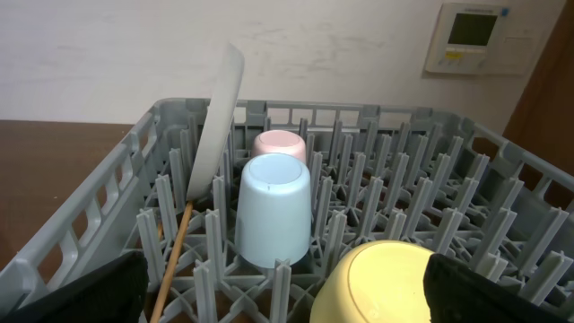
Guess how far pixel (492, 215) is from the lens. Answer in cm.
Approx. 37.2 cm.

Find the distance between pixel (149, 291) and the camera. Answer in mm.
Approx. 256 mm.

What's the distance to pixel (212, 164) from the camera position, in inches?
Approx. 10.6 in.

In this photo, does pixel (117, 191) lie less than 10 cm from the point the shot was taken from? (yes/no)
No.

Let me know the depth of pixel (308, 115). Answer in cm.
Approx. 52.5 cm.

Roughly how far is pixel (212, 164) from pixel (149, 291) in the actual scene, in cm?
Approx. 12.5 cm.

